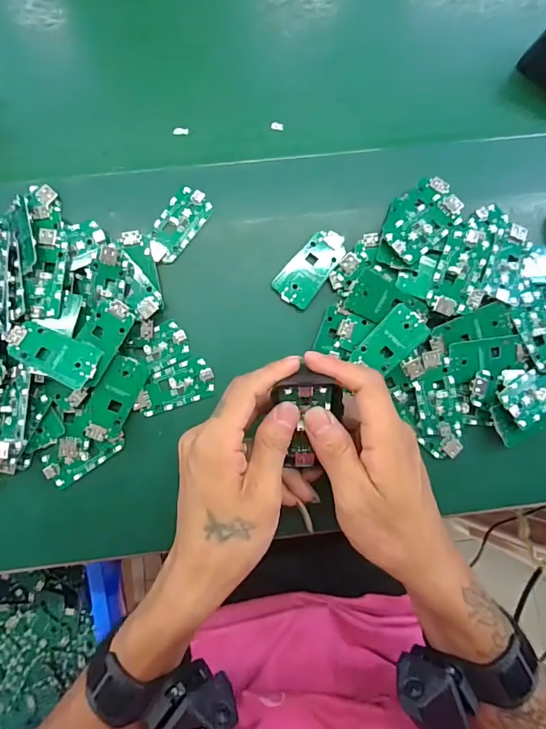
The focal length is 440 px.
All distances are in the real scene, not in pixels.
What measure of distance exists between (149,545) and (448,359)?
265mm

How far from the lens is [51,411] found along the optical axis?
0.321 meters

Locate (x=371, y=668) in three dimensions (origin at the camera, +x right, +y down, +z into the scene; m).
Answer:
(0.081, 0.251, 0.376)

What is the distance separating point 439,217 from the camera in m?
0.339

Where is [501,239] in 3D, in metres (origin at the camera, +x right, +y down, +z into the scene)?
(0.180, -0.099, 0.353)

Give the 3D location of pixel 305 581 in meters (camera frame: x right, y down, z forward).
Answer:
(0.031, 0.209, 0.434)

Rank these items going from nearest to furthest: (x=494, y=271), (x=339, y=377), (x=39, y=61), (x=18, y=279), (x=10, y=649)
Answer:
1. (x=339, y=377)
2. (x=18, y=279)
3. (x=494, y=271)
4. (x=39, y=61)
5. (x=10, y=649)

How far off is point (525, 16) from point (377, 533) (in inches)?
18.03

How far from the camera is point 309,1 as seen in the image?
1.240ft

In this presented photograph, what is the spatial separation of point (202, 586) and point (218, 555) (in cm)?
2.2

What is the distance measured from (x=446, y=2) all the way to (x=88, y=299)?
1.305 ft

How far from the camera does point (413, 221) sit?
33.8cm

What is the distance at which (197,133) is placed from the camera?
1.178ft

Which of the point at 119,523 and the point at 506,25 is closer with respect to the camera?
the point at 119,523

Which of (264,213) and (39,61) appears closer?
(264,213)

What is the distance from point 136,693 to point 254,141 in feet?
1.288

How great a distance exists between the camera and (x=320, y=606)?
1.307 feet

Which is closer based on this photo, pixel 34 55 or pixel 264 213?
pixel 264 213

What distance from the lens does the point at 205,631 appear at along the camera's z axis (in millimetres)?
373

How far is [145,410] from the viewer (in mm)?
333

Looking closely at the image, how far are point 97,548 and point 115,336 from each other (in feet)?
0.517

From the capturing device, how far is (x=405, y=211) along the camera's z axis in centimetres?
34.1

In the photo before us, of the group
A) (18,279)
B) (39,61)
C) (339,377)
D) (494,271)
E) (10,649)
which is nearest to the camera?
(339,377)
